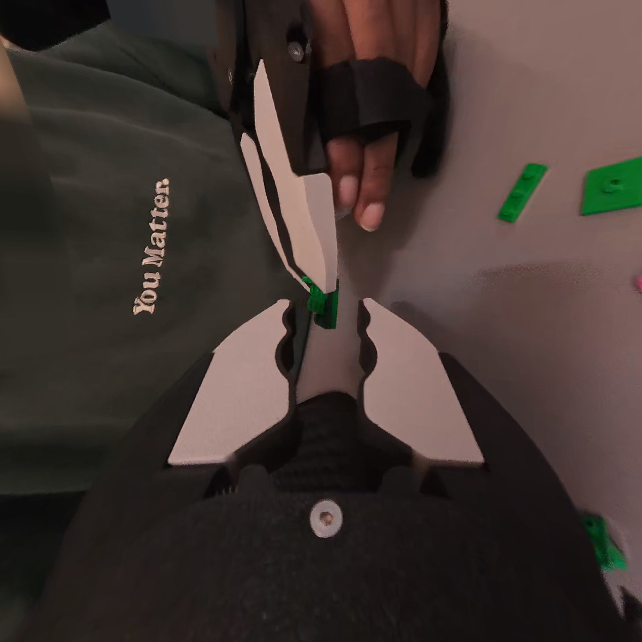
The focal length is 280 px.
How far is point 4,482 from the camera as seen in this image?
22.4 cm

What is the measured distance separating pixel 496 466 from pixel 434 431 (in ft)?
0.05

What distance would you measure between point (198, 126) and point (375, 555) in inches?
14.24

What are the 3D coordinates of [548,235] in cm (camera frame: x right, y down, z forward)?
(9.6, -3.6, 11.6)

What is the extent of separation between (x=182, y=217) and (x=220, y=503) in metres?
0.27

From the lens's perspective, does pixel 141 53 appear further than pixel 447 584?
Yes

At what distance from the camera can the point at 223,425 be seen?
7.0 cm

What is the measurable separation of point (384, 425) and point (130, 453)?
6.0 cm

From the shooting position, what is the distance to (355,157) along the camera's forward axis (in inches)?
4.52

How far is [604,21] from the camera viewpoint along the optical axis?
0.347 feet

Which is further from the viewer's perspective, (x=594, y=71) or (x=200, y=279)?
(x=200, y=279)

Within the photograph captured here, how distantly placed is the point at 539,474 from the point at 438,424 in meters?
0.02

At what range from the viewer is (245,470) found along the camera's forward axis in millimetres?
60

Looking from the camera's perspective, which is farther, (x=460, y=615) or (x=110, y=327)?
(x=110, y=327)

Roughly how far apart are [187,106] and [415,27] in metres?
0.26

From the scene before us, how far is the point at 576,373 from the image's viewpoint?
10.5 centimetres

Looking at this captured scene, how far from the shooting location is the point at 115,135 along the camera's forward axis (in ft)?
0.85

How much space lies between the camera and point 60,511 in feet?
0.86

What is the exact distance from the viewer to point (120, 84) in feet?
0.89

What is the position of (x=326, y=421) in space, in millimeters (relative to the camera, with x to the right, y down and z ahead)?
(5, 80, 223)

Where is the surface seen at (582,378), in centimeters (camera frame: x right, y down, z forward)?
(9.9, 2.2, 10.4)

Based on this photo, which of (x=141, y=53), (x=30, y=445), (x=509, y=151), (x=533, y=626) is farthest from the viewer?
(x=141, y=53)

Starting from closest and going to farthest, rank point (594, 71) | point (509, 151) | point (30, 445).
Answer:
point (594, 71), point (509, 151), point (30, 445)
